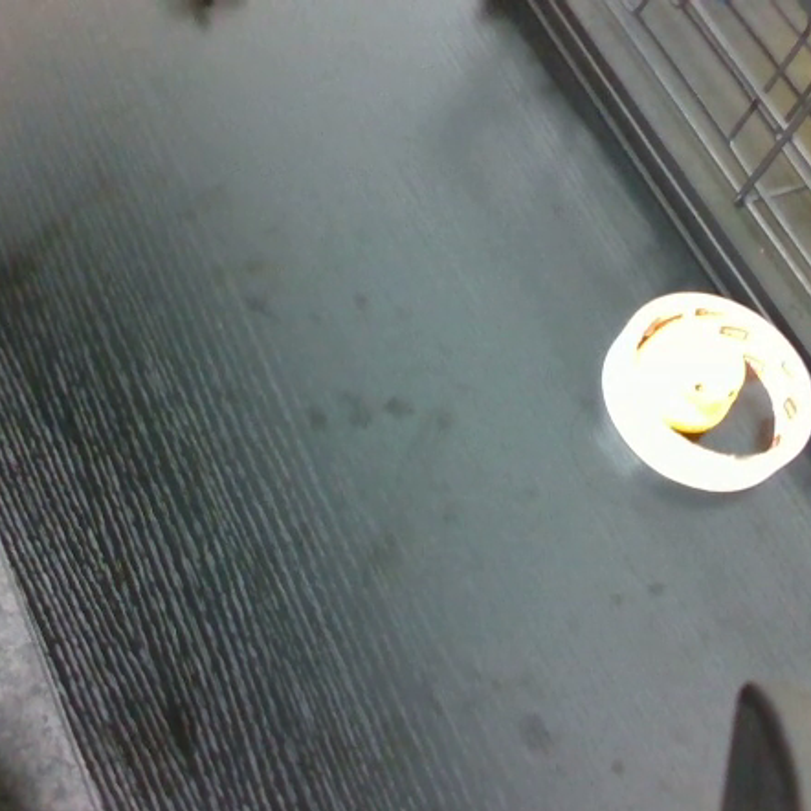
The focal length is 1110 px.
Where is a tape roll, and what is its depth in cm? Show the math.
Position in the image: (725, 325)
Edge pixels: (632, 318), (781, 467)
Apparent size = √((781 − 632)² + (467 − 318)²) = 211 px
True size ≈ 9.2 cm
Distance = focal length × true size / apparent size = 1110 × 9.2 / 211 = 48.4 cm
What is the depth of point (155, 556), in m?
0.417
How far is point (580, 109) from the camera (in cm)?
57.0
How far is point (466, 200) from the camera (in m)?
0.528
